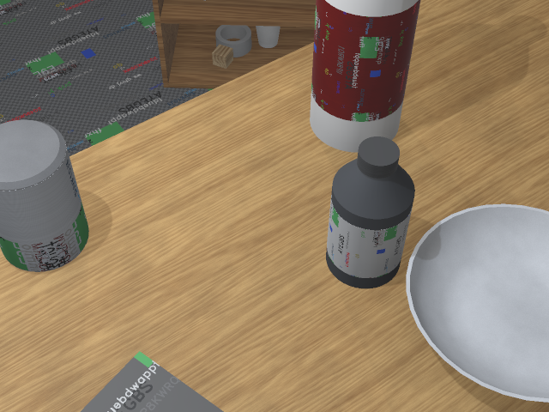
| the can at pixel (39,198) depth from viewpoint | 59.4cm |
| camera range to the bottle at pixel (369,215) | 58.3cm |
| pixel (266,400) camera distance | 58.6cm |
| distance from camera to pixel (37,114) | 216.5cm |
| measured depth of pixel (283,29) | 239.3cm |
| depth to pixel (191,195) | 71.7cm |
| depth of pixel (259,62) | 229.3cm |
